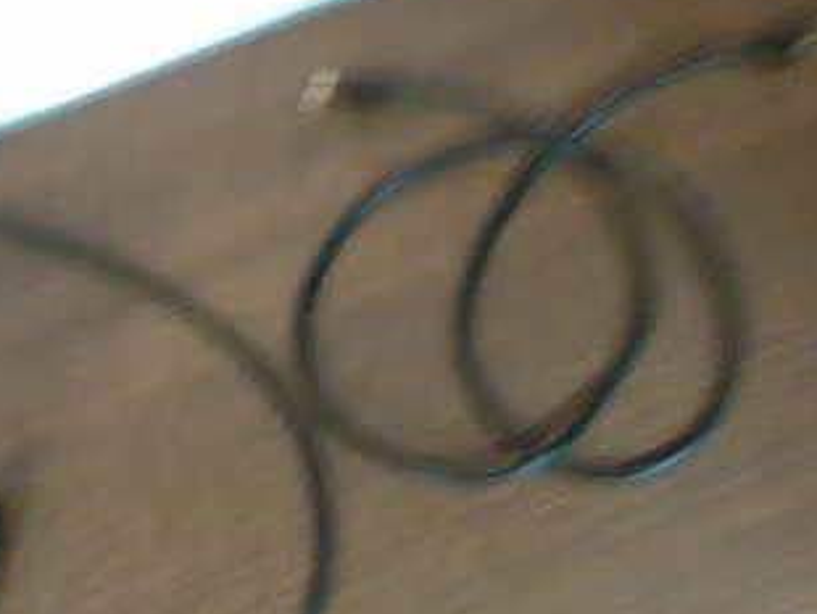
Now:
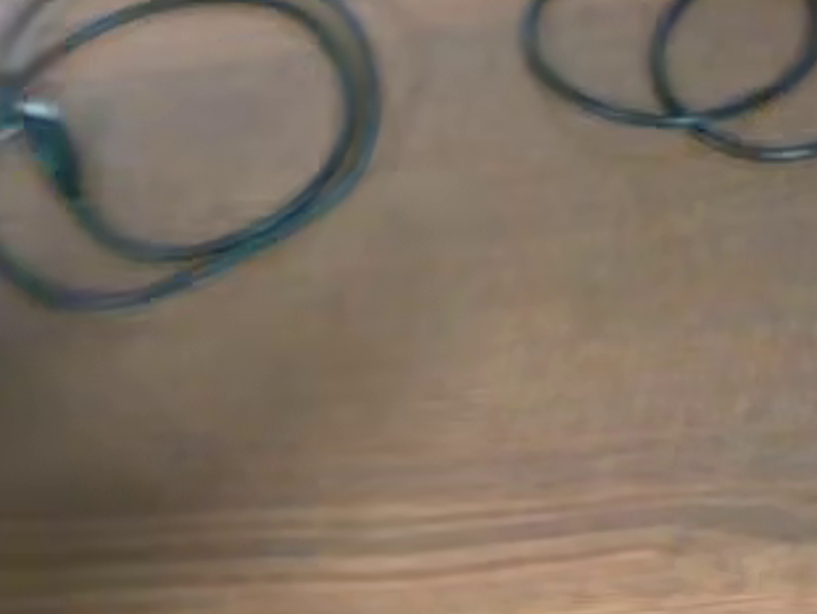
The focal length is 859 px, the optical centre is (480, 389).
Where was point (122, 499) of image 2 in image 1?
out of view
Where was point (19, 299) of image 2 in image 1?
out of view
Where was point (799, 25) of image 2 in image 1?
[617, 273]
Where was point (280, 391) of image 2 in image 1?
out of view
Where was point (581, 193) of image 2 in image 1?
[426, 579]
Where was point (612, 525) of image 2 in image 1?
out of view
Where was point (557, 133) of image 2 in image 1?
[376, 498]
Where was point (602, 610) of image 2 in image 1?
out of view
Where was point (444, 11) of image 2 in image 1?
[195, 349]
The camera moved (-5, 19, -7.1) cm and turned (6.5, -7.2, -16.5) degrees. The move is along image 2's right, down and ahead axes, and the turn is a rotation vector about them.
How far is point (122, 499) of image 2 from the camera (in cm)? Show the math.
In image 1: out of view, so can't triangulate
Depth ~ 34.0 cm
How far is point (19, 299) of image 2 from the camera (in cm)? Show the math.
In image 1: out of view, so can't triangulate
Depth ~ 38.5 cm
